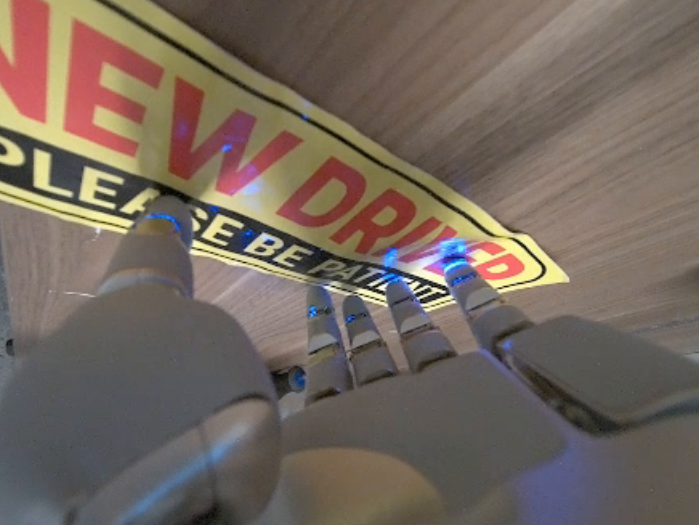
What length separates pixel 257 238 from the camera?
0.464ft

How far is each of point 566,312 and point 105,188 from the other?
309 mm

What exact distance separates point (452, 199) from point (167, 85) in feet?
0.337

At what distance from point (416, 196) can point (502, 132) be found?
32mm

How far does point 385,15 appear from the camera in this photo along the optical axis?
8.6 cm

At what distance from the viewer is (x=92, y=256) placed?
0.165 metres

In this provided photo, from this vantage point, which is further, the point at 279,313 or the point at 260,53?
the point at 279,313

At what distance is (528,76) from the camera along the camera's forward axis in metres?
0.104

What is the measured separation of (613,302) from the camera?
0.910 ft

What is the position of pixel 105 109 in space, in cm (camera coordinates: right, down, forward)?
(-6.6, -3.7, 9.3)

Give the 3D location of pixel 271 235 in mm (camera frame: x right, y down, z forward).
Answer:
(-32, -10, 141)

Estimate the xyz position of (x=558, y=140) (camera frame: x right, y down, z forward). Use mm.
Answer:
(68, -36, 126)

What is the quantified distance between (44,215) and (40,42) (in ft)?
0.279

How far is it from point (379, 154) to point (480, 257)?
87mm

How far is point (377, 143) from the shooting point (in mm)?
117

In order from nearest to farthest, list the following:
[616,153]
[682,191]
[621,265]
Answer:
[616,153] → [682,191] → [621,265]

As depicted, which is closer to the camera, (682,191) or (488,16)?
(488,16)

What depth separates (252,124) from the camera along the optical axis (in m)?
0.099

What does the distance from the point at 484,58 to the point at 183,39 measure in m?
0.074

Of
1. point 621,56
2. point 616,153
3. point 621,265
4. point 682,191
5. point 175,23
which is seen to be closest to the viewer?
point 175,23

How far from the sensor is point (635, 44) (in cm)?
9.9

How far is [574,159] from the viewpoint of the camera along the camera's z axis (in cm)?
13.5

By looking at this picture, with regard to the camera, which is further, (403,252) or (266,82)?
(403,252)
